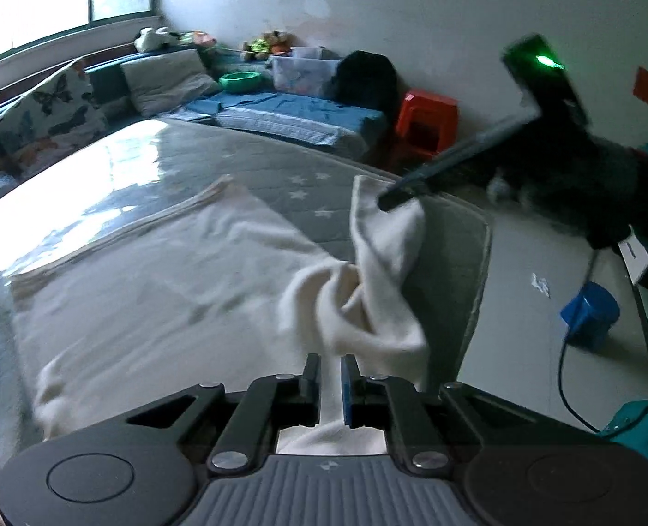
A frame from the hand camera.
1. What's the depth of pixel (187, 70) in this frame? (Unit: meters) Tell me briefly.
Maybe 1.81m.
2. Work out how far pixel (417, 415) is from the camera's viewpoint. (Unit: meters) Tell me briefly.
0.08m or so.
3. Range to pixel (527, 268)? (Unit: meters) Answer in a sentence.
Pixel (527, 268) sits about 1.40m away.
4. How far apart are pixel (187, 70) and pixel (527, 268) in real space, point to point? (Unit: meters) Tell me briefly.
Straight line: 2.24m.
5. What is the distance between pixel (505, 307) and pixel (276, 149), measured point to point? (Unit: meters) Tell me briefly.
Looks like 1.10m.
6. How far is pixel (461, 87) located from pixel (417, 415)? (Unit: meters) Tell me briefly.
Roughly 2.00m.
